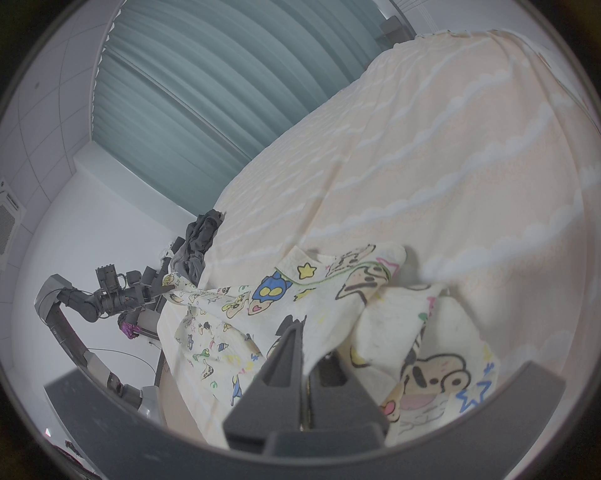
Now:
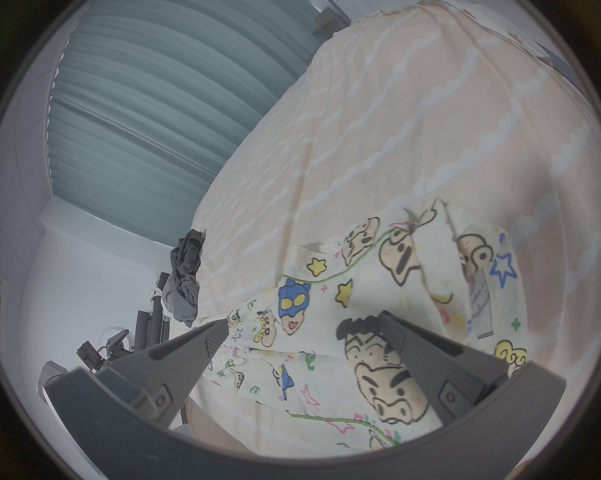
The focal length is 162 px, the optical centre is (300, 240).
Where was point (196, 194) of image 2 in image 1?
[228, 173]
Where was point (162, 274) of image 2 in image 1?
[179, 238]
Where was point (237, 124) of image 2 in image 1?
[282, 115]
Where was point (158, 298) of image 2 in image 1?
[168, 260]
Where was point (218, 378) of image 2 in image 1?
[193, 361]
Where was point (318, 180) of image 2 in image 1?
[334, 209]
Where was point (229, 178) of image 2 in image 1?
[260, 169]
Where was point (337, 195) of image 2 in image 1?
[346, 235]
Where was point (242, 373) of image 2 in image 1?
[211, 367]
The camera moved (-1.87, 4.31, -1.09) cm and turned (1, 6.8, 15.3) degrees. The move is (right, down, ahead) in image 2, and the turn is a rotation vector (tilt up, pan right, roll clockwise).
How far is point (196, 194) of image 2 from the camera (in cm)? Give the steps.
Same point in image 1: (228, 173)
Lens distortion: too large to triangulate
Depth ≈ 160.7 cm
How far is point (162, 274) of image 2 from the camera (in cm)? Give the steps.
Same point in image 1: (179, 238)
Lens distortion: too large to triangulate
Depth ≈ 198.0 cm
